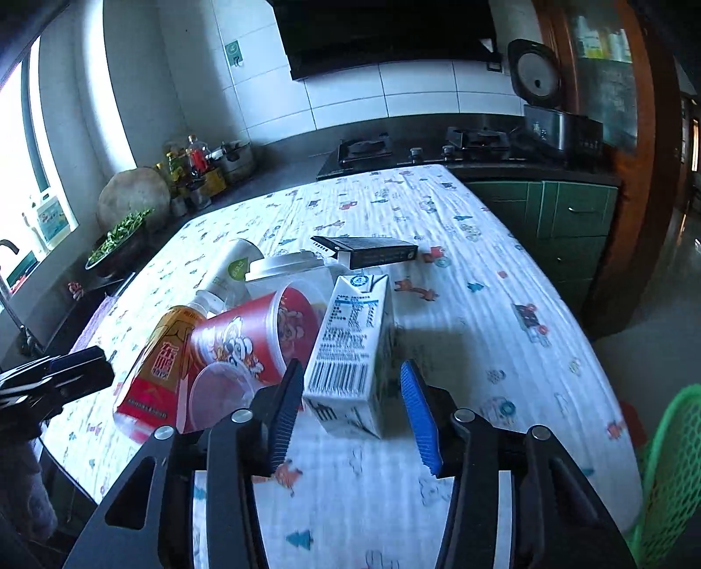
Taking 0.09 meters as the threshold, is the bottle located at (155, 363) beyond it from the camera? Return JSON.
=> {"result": true}
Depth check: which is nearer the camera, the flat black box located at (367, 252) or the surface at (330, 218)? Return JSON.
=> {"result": "flat black box located at (367, 252)"}
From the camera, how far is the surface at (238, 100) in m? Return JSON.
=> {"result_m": 0.914}
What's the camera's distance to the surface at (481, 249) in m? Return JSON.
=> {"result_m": 0.309}
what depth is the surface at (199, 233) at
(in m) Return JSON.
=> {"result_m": 0.608}
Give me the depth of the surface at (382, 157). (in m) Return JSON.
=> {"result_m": 0.801}
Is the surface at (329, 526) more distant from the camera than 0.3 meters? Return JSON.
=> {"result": false}
